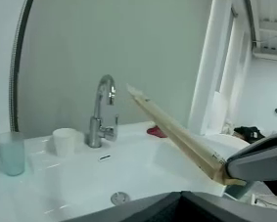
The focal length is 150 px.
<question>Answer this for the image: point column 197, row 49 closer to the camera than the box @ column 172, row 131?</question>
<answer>No.</answer>
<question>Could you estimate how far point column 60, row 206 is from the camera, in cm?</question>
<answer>Approximately 37.7 centimeters.</answer>
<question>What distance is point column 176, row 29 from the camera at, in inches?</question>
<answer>Approximately 42.8 inches.</answer>
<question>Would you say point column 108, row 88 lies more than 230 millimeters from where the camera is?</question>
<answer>Yes.</answer>
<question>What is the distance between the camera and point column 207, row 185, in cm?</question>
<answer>Approximately 49.9 centimeters.</answer>
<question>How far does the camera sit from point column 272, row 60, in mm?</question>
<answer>Approximately 2907 millimeters.</answer>
